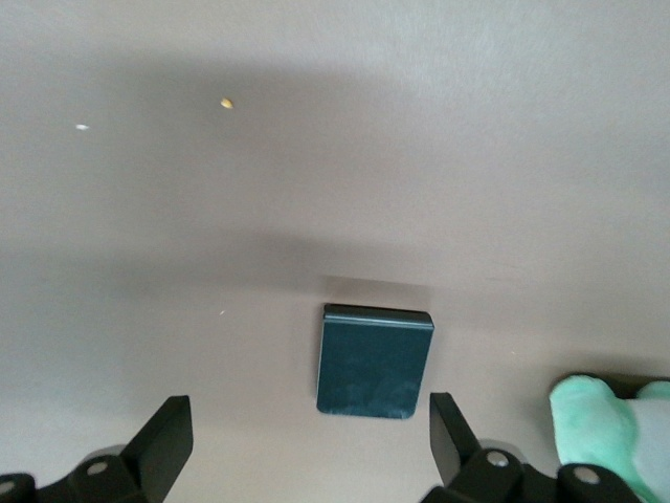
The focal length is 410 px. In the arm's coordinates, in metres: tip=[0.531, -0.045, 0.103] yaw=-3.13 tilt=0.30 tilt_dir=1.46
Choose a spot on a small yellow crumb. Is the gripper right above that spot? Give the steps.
Small yellow crumb: pixel (227, 104)
Going straight down, the gripper lands at: (324, 280)
Error right in the picture: about -0.050 m
Error up in the picture: about 0.107 m
Picture right, in the arm's axes = (cos(yaw), sin(yaw)) = (cos(-3.13), sin(-3.13)) = (-1.000, -0.012)
Picture up, in the arm's axes = (-sin(yaw), cos(yaw)) = (0.012, -1.000)
Move = error right * picture right + error up * picture up = -0.050 * (-1.000, -0.012) + 0.107 * (0.012, -1.000) = (0.051, -0.106) m
Target = tip + move = (0.531, -0.045) + (0.051, -0.106) = (0.582, -0.151) m
Length of the move = sqrt(0.051^2 + (-0.106)^2) = 0.118 m
Lined up (within 0.02 m)? 0.118 >= 0.02, so no
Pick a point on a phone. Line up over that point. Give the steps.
Phone: pixel (376, 362)
Going straight down, the gripper lands at: (324, 280)
Error right in the picture: about 0.034 m
Error up in the picture: about -0.055 m
Picture right, in the arm's axes = (cos(yaw), sin(yaw)) = (cos(-3.13), sin(-3.13)) = (-1.000, -0.012)
Picture up, in the arm's axes = (-sin(yaw), cos(yaw)) = (0.012, -1.000)
Move = error right * picture right + error up * picture up = 0.034 * (-1.000, -0.012) + (-0.055) * (0.012, -1.000) = (-0.035, 0.055) m
Target = tip + move = (0.531, -0.045) + (-0.035, 0.055) = (0.496, 0.010) m
Length of the move = sqrt((-0.035)^2 + 0.055^2) = 0.065 m
Lined up to begin with (within 0.02 m)? 0.065 >= 0.02, so no
